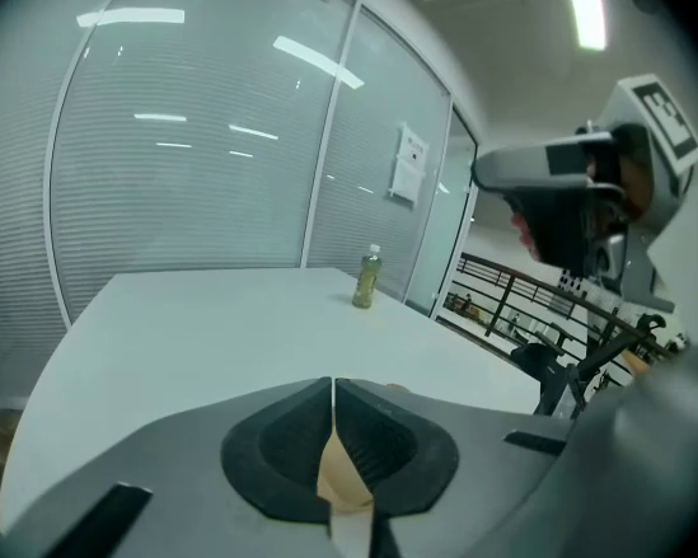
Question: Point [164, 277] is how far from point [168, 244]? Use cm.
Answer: 13.2 cm

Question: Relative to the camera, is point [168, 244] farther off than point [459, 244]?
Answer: no

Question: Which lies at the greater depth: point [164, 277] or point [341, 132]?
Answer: point [341, 132]

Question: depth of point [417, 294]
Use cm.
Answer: 209.4 cm

